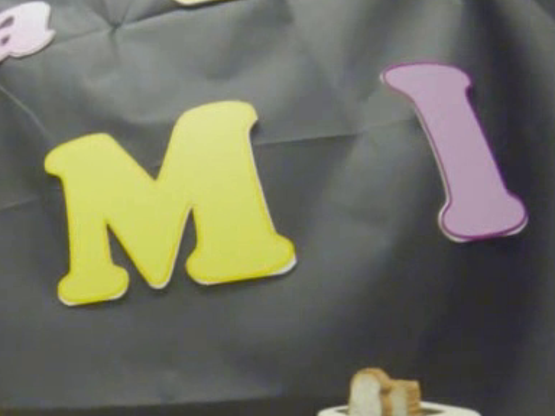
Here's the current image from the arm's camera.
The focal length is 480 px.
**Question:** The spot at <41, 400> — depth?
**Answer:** 0.572 meters

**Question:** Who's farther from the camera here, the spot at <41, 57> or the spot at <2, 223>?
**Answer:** the spot at <41, 57>

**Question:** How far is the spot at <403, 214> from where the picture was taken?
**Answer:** 0.662 meters

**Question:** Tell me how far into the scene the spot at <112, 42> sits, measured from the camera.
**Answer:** 0.830 meters

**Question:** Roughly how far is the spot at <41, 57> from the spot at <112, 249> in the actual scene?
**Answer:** 0.493 meters

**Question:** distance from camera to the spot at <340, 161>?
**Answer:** 0.699 meters

